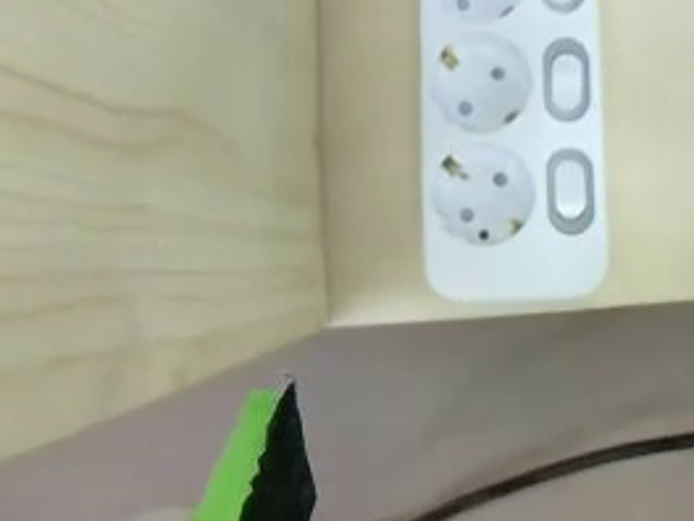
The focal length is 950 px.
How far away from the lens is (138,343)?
0.20 metres

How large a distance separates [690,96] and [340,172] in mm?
150

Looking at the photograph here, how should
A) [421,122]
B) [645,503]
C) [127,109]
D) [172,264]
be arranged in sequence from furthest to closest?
[645,503] → [421,122] → [172,264] → [127,109]

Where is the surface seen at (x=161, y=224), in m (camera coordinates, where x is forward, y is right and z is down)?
(0.215, -0.042, -0.007)

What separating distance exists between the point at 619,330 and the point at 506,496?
9.5cm

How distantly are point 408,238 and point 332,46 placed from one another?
8.8 centimetres

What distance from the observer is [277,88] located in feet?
1.07

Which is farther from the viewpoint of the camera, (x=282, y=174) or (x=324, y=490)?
(x=324, y=490)

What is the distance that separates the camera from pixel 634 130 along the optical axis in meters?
0.38

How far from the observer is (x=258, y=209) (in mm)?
298

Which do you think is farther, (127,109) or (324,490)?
(324,490)

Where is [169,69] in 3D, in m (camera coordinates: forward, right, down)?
(0.221, -0.043, -0.044)

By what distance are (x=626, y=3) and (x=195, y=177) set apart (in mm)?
226

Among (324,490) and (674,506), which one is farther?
(324,490)

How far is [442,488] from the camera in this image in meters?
0.44

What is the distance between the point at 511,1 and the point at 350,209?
10.9 centimetres

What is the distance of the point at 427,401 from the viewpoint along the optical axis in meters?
0.44

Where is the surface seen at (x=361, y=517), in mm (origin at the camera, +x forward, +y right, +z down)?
(449, 4, 123)

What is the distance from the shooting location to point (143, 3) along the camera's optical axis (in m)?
0.20

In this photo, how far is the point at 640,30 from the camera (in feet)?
1.24

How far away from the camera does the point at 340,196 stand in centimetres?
39.8

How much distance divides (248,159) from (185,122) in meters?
0.06

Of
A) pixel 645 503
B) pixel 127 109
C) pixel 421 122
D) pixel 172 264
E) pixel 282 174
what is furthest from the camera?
pixel 645 503
